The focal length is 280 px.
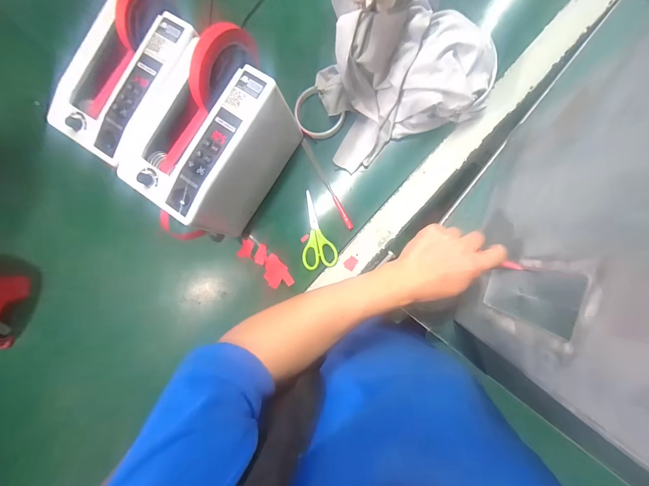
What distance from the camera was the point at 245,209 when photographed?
450 millimetres

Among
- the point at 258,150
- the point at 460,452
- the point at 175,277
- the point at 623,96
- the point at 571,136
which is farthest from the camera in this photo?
the point at 175,277

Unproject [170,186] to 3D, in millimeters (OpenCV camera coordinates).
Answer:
(-196, -72, 354)

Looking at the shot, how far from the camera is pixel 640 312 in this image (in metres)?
0.16

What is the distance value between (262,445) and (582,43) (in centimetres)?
65.5

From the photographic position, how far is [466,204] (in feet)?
1.42

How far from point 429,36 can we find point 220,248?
1.33 metres

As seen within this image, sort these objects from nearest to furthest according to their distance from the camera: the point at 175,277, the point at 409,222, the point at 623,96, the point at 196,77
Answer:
the point at 623,96
the point at 196,77
the point at 409,222
the point at 175,277

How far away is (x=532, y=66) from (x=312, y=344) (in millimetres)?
505

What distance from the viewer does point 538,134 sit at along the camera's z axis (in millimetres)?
338

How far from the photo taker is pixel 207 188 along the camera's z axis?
1.124ft

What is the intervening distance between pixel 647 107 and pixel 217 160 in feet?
1.27

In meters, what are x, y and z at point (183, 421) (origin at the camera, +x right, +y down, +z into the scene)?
(-0.089, 0.113, 0.176)

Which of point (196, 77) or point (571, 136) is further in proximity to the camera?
point (196, 77)

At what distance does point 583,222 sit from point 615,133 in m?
0.07

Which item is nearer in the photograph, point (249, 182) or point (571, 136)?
point (571, 136)

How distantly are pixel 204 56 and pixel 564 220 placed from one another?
411mm

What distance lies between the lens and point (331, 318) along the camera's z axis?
0.26 metres

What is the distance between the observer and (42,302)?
161.0cm

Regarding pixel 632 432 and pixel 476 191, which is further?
pixel 476 191

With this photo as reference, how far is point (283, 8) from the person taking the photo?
0.47 metres

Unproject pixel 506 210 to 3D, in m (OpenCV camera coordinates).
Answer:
(0.230, -0.041, 0.352)

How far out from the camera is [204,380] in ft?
0.66
